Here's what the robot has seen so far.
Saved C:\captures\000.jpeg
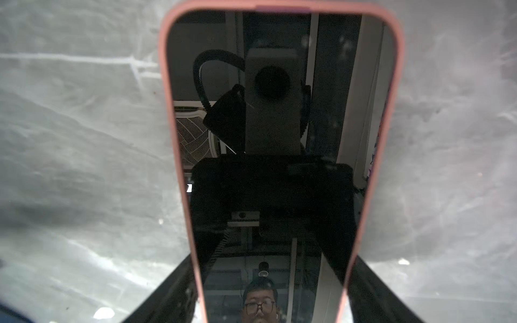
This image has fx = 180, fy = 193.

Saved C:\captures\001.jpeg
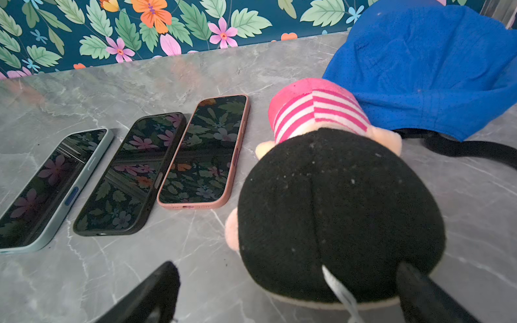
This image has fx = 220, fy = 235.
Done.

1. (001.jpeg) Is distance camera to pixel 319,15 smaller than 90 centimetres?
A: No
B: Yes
B
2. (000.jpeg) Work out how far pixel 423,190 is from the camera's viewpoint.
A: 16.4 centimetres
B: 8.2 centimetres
B
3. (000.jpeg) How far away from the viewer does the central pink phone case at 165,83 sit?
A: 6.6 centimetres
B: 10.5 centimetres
A
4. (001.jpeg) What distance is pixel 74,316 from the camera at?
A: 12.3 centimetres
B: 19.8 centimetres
B
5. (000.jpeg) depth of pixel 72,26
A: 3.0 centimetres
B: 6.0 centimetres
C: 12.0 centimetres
B
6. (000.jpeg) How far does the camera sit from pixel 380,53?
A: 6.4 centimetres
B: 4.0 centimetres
A
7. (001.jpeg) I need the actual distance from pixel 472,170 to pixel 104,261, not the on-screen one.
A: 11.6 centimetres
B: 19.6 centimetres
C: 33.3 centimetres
C
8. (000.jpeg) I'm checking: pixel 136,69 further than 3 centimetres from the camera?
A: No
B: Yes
B
